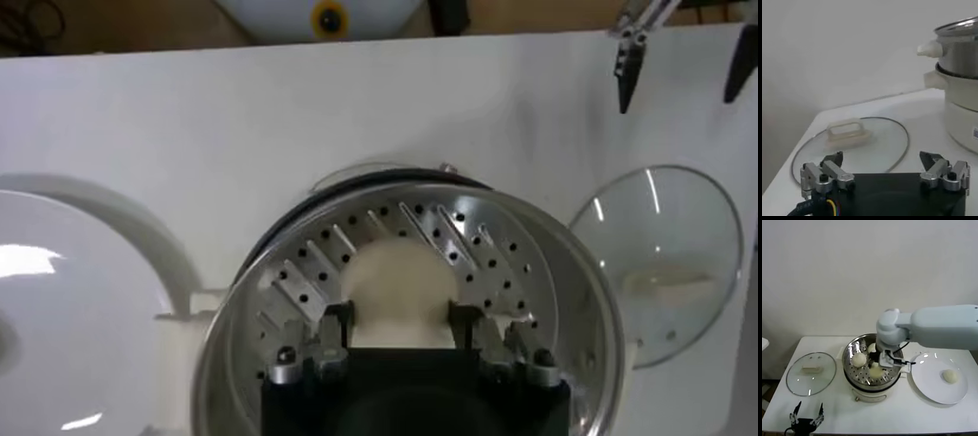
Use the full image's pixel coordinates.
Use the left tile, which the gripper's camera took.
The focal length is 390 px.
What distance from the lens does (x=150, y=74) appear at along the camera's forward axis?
0.380 meters

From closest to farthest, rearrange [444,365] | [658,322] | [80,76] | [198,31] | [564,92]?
[444,365] < [80,76] < [564,92] < [658,322] < [198,31]

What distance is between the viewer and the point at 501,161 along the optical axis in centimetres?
45.6

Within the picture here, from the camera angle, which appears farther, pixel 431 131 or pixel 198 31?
pixel 198 31

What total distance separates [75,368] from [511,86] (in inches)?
22.84

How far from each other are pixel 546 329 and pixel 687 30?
40.9 centimetres

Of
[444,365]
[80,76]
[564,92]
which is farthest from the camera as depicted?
[564,92]

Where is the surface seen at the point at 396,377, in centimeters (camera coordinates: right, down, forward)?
(0.5, 6.0, 14.8)

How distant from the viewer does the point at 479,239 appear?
31.5 cm

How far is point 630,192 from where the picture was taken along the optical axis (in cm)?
49.0

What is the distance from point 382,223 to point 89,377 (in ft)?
1.284

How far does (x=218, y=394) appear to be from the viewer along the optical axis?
0.882ft

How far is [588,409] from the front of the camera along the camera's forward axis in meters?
0.297

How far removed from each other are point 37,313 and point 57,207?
0.126 m

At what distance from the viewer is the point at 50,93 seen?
370 millimetres

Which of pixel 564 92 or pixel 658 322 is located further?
pixel 658 322

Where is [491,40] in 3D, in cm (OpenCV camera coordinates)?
(12.1, -19.9, 42.9)

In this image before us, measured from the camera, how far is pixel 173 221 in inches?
16.24

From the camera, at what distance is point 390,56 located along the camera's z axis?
415 mm

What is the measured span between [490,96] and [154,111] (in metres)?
0.358

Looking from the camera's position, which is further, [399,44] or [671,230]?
[671,230]

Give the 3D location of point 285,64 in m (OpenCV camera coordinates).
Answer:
(-0.102, -0.160, 0.400)

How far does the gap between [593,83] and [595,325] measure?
0.306 metres
